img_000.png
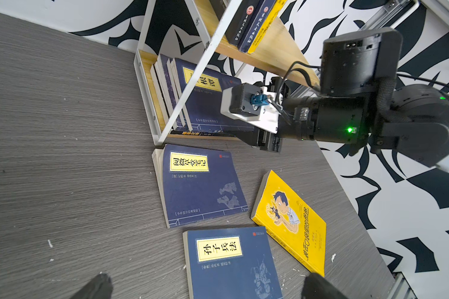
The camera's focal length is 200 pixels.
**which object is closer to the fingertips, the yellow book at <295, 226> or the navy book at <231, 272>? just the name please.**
The navy book.

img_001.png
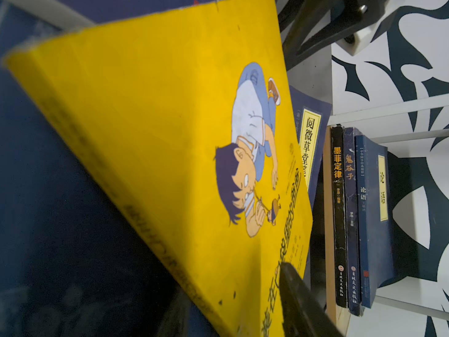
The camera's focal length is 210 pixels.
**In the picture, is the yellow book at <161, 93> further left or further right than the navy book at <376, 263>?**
Left.

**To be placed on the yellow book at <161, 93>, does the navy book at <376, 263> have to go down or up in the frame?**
Up.

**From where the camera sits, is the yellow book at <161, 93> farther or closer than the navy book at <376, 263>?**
Closer.

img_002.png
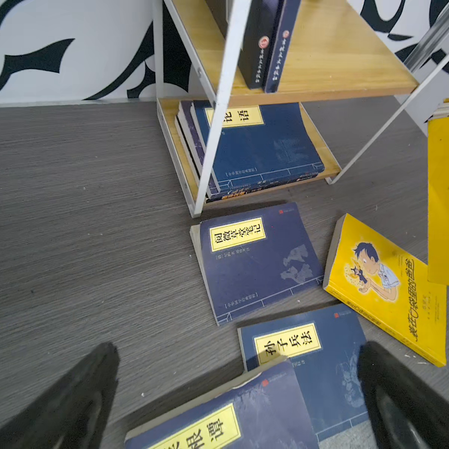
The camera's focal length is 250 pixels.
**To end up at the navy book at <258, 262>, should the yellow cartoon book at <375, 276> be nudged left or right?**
Left.

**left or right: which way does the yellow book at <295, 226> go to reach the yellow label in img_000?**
Left.

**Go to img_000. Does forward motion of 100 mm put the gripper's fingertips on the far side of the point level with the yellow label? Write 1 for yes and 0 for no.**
0

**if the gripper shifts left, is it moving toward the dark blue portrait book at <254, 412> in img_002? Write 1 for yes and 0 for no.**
0

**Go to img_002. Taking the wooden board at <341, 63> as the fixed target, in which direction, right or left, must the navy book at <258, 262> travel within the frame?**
Right.

